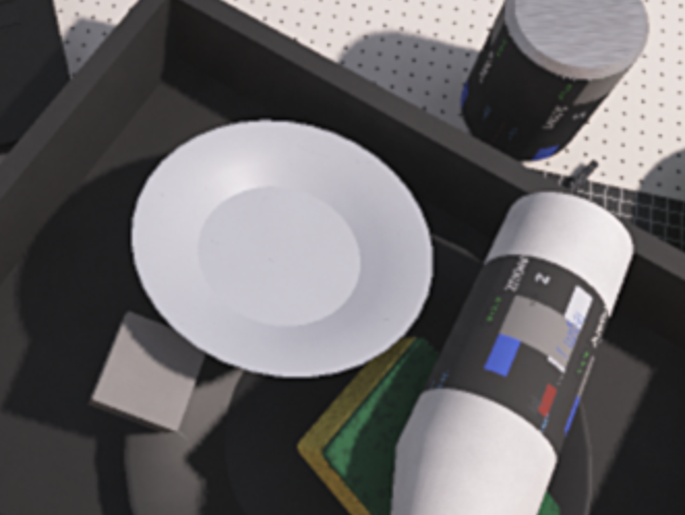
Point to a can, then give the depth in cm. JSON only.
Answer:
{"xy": [553, 56], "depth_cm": 43.8}

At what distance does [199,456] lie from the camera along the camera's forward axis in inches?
17.99

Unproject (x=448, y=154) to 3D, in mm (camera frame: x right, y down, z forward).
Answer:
(55, -55, 461)

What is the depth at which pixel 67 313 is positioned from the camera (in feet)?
1.574

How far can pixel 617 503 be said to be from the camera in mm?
482

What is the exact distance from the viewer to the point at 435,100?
1.803ft

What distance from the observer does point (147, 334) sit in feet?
1.349

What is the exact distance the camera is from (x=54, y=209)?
491 millimetres

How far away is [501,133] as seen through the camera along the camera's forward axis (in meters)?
0.513

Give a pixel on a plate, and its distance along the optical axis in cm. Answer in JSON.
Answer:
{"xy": [282, 249], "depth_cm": 43.7}

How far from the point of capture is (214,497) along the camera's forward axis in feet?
1.484
